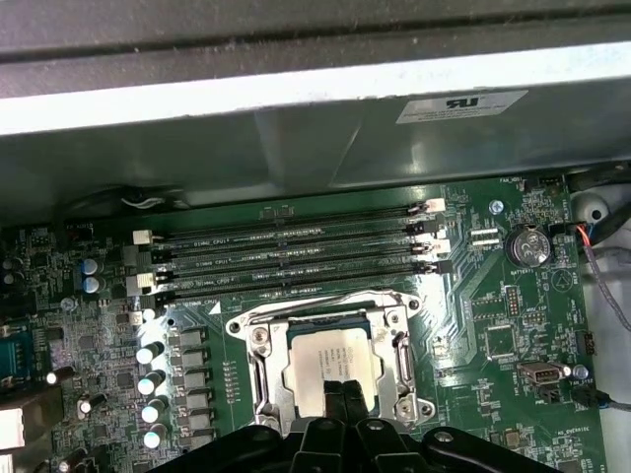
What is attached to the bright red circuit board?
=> The circuit board is green rather than red, and it carries a processor socket, long memory slots and a round coin battery.
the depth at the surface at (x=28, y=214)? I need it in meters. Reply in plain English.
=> Looks like 0.177m.
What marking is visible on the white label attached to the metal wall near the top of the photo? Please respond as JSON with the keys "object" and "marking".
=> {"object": "white label on the metal wall", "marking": "dark logo resembling the letters RU"}
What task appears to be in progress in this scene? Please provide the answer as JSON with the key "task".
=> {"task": "A robotic or hand-held gripper appears to be handling or approaching a processor at its socket on a circuit board, possibly to install or remove it"}
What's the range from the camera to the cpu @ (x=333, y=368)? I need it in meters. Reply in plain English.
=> Roughly 0.194m.
